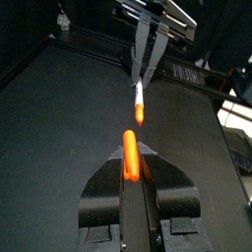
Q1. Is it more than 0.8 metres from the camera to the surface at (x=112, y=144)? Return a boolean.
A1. false

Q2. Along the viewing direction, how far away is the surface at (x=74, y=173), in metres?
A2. 0.361 metres

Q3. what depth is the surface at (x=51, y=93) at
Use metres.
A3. 0.501 metres

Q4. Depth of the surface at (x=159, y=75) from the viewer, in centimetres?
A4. 67.4 centimetres

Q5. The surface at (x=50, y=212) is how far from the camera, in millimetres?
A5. 304 millimetres

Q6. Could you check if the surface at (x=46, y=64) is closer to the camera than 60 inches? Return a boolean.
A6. true

